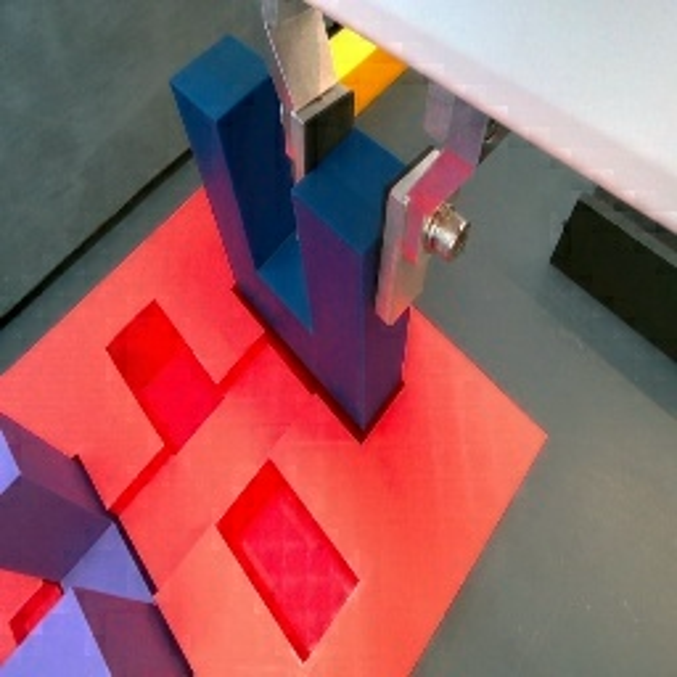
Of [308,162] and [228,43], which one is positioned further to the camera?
[228,43]

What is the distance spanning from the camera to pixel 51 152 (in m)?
0.311

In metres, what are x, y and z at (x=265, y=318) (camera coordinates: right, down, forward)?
(-0.036, -0.010, 0.233)

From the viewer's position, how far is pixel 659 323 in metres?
0.257

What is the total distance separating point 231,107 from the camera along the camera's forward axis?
0.151 m

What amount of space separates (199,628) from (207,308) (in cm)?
12.4

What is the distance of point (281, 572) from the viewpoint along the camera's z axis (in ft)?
0.733

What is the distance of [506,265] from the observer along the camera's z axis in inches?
11.75

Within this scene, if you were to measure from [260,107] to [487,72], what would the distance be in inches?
4.46

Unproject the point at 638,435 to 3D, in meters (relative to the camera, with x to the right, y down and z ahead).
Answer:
(0.186, 0.042, 0.247)

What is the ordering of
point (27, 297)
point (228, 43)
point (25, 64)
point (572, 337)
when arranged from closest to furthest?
1. point (228, 43)
2. point (572, 337)
3. point (25, 64)
4. point (27, 297)

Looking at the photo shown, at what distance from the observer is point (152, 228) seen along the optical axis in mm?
337

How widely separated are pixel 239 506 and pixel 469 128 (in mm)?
174

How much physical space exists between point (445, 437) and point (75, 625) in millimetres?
157

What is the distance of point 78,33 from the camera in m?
0.312

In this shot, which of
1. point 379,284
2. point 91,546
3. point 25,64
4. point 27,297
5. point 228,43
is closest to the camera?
point 379,284

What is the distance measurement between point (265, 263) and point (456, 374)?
0.105 meters

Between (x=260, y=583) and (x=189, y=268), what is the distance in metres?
0.142

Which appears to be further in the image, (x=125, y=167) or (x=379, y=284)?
(x=125, y=167)

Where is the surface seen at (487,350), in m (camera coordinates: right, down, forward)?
(0.105, 0.004, 0.275)

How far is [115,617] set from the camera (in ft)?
0.482

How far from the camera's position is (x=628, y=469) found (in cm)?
24.0

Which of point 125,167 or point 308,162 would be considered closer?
point 308,162
